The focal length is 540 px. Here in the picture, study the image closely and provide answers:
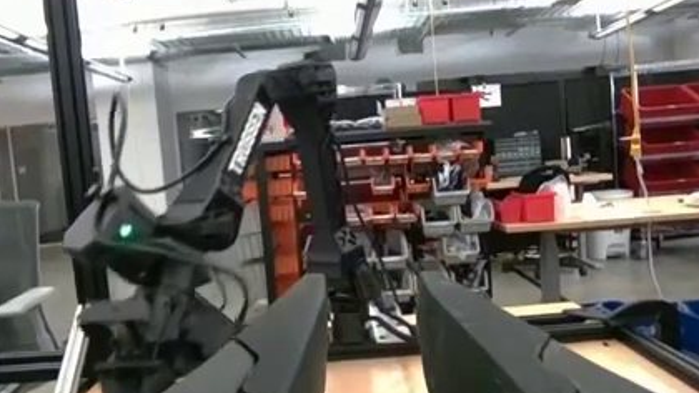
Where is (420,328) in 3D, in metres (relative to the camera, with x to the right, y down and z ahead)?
(0.013, 0.025, 0.103)

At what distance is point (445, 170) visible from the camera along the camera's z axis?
226.5 cm

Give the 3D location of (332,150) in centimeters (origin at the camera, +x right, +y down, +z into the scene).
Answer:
(-2.5, -6.2, 72.8)

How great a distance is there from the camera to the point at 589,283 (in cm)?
350.4

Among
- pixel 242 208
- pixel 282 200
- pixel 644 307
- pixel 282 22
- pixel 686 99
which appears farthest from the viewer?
pixel 282 22

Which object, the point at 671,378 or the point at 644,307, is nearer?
the point at 671,378

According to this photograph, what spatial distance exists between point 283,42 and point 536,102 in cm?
244.0

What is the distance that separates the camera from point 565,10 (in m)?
4.867

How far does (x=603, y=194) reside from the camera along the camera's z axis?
114.01 inches

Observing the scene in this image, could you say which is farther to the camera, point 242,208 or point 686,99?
point 686,99

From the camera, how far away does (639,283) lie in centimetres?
342.3

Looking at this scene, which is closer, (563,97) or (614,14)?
(563,97)

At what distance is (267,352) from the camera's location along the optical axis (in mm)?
70

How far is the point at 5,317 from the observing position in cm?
162.4

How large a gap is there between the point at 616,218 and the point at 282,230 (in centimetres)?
152.3

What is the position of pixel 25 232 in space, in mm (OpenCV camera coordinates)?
(-1249, 138, 1978)

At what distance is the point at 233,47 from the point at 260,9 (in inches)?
23.03

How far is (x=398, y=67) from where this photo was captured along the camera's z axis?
201.55 inches

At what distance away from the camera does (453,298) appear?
92 millimetres

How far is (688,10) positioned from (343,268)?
560.8cm

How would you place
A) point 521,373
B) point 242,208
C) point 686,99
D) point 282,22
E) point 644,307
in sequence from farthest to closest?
1. point 282,22
2. point 686,99
3. point 644,307
4. point 242,208
5. point 521,373

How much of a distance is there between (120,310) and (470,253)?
1.974m

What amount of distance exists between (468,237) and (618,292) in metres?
1.566
